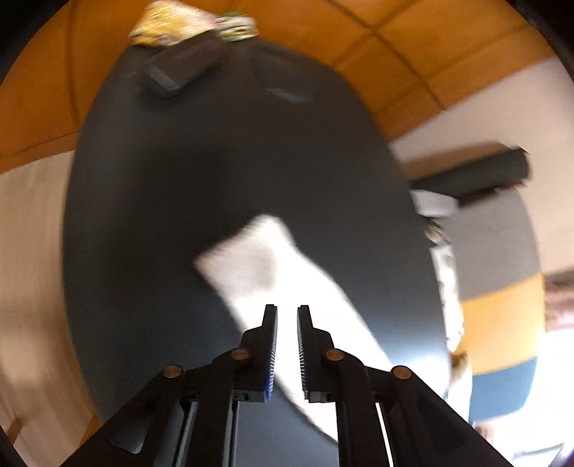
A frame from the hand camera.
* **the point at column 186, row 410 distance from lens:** 5.6 centimetres.
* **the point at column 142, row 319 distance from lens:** 12.9 centimetres.
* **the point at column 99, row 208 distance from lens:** 12.7 centimetres.
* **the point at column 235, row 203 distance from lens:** 19.5 centimetres.
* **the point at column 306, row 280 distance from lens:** 21.3 centimetres.
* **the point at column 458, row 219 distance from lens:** 69.5 centimetres.
